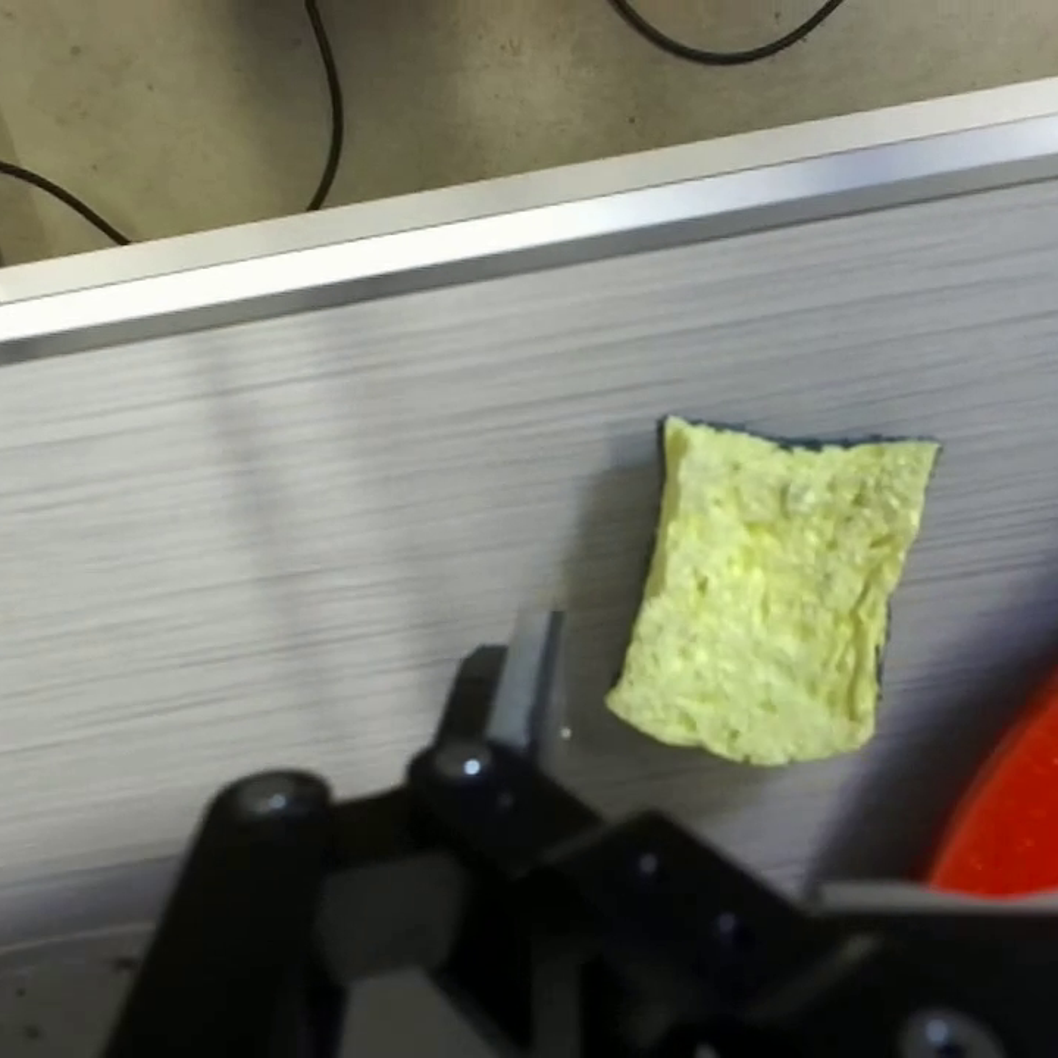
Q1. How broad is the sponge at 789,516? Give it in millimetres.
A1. Roughly 48mm.

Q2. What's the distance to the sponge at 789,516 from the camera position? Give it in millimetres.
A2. Roughly 210mm.

